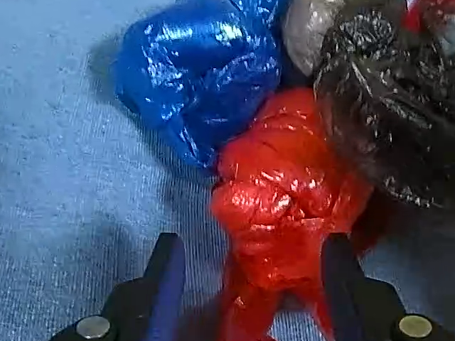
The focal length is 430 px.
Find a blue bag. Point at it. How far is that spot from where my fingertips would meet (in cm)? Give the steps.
Where the fingertips would meet: at (243, 244), depth ≈ 13.1 cm
Blue bag: at (201, 66), depth ≈ 15.6 cm
Forward = object depth − fingertip depth = 15.6 − 13.1 = 2.5 cm
Right of the fingertips ≈ -1.5 cm
Down from the fingertips ≈ -5.9 cm
Total distance = √(forward² + right² + down²) = √(2.5² + (-1.5)² + (-5.9)²) = 6.6 cm
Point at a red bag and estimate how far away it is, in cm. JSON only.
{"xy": [286, 208], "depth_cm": 13.0}
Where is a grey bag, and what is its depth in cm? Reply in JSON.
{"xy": [336, 9], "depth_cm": 15.9}
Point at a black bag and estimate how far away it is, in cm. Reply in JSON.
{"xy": [421, 116], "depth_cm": 13.1}
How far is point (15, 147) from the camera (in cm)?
14.8
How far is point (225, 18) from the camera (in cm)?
15.8
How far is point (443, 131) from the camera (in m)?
0.130
